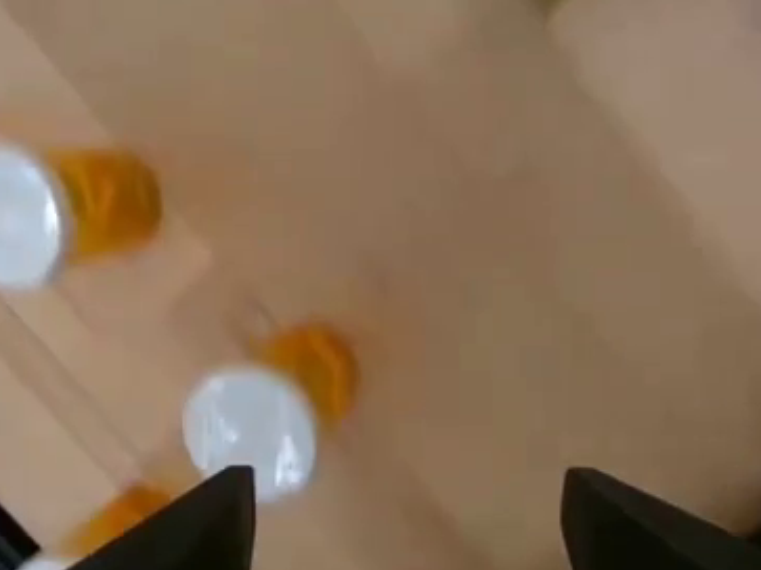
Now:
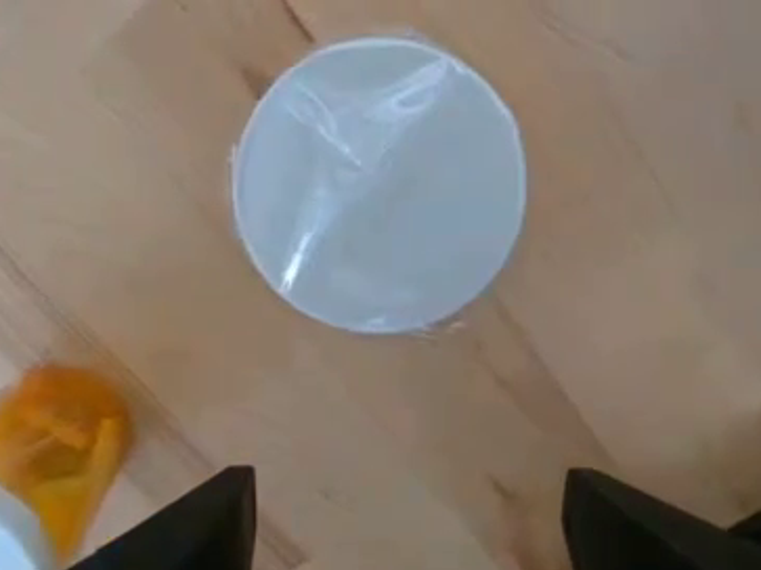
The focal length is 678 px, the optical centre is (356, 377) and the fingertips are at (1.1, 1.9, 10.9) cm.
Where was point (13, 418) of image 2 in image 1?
[117, 518]
